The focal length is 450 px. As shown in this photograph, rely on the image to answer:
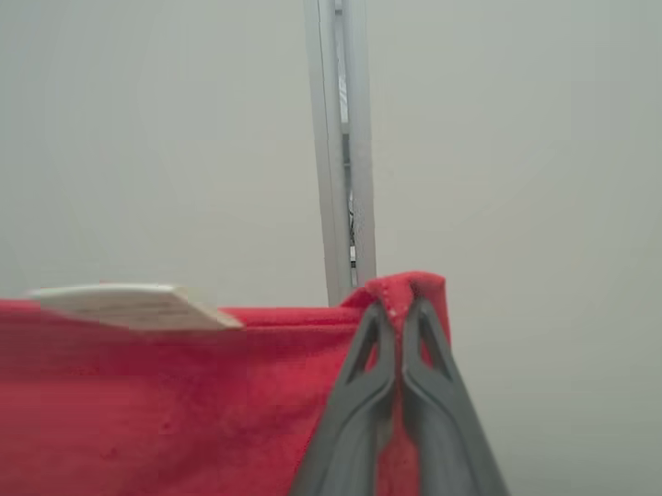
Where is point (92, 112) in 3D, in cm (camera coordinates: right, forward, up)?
(-35.8, 75.1, 20.4)

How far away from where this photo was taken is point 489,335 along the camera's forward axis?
613 millimetres

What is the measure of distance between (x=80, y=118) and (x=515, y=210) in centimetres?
66.5

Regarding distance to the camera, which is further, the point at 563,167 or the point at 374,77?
the point at 374,77

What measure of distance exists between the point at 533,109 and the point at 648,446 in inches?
19.10

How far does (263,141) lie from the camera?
2.208 ft

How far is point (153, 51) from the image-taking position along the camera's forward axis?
0.699 m

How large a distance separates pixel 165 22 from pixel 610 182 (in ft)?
2.100

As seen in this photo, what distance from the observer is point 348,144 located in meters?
0.642

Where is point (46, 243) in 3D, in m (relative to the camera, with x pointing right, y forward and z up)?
(-0.472, 0.825, 0.006)

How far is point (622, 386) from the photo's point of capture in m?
0.558

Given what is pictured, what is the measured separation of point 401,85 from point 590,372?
0.463 meters

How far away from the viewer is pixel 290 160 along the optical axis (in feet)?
2.184

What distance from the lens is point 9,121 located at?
802mm

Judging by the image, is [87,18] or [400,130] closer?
[400,130]

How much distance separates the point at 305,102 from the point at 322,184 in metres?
0.112

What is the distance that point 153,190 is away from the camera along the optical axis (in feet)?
2.435

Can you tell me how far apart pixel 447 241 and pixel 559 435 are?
323mm

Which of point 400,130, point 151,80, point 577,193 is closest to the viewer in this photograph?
point 577,193

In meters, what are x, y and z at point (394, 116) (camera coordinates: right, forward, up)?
(0.085, 0.612, 0.176)

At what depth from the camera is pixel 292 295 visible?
0.697 m

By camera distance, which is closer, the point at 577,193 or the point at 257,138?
the point at 577,193

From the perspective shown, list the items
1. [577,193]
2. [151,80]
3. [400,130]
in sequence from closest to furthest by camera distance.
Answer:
1. [577,193]
2. [400,130]
3. [151,80]
